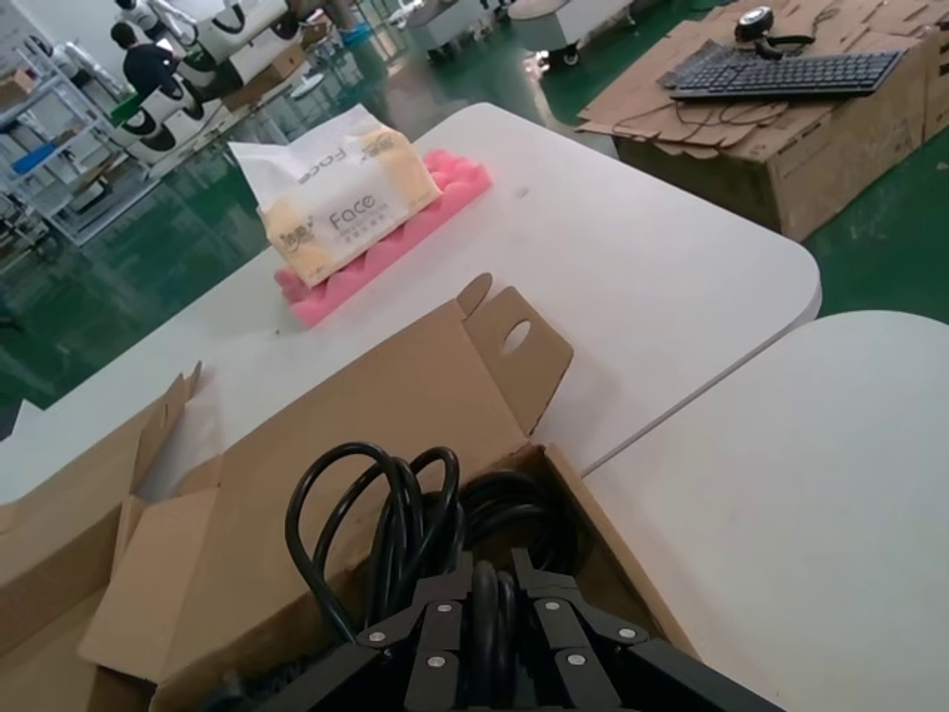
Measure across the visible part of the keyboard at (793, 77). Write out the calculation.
True size ~ 43.7 cm
Opposite edges: (680, 82), (889, 73)
Size in pixels = sqrt((889 - 680)**2 + (82 - 73)**2) = 209 px
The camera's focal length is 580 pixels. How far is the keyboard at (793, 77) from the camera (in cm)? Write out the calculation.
Distance = focal length * true size / size in pixels = 580 * 43.7 / 209 = 121.3 cm
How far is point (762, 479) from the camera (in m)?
0.265
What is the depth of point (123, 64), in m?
4.967
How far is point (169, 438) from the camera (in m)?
0.558
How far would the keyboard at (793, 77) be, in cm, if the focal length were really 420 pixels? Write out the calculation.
Distance = focal length * true size / size in pixels = 420 * 43.7 / 209 = 87.8 cm
